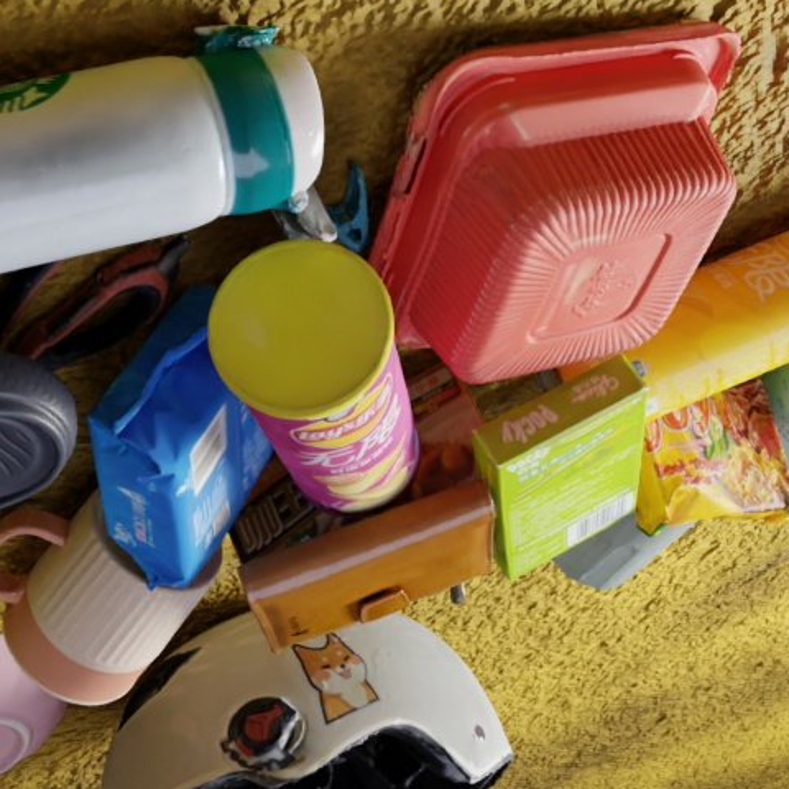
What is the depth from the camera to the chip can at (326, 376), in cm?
66.9
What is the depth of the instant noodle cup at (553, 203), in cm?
68.6
